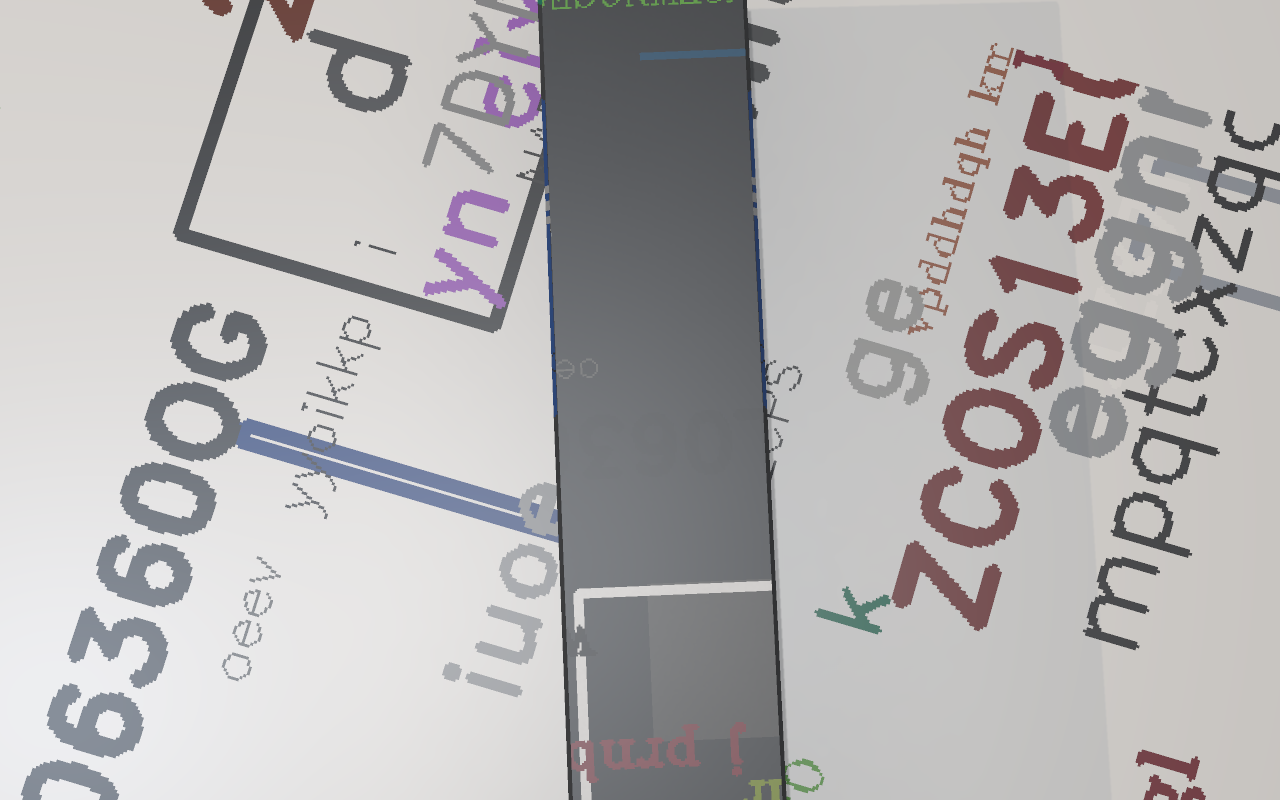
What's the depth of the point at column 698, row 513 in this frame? 66.0 cm
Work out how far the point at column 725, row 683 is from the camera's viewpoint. 65.5 cm
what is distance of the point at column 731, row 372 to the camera 66.5 cm
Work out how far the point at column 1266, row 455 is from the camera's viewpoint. 70.7 cm
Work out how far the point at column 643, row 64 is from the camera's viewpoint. 67.6 cm
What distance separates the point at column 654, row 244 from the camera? 67.0 cm
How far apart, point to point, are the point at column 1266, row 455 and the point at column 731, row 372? 11.4 cm
